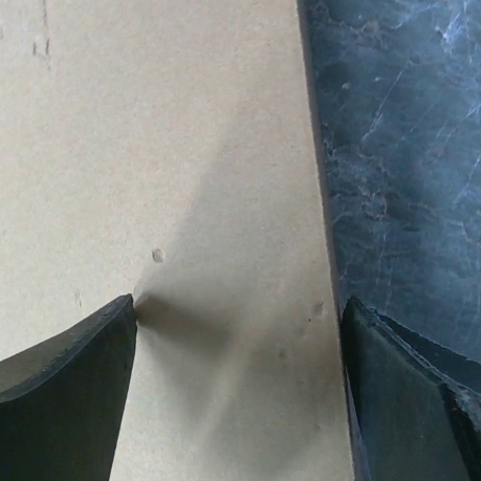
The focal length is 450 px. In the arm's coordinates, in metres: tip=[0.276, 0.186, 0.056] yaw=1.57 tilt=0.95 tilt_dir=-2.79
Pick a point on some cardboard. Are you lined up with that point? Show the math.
Cardboard: pixel (89, 136)
Going straight down, the gripper lands at: (238, 303)
Error right in the image ≈ -0.053 m
Error up in the image ≈ 0.058 m
Image right, in the arm's axes = (cos(yaw), sin(yaw)) = (cos(1.57), sin(1.57)) = (0.001, 1.000)
Image up, in the arm's axes = (-sin(yaw), cos(yaw)) = (-1.000, 0.001)
Move = error right * image right + error up * image up = -0.053 * (0.001, 1.000) + 0.058 * (-1.000, 0.001) = (-0.058, -0.053) m
Goal = tip + move = (0.276, 0.186) + (-0.058, -0.053) = (0.218, 0.133) m
Distance to move = sqrt((-0.058)^2 + (-0.053)^2) = 0.079 m
Lined up (within 0.02 m)? 0.079 >= 0.02, so no
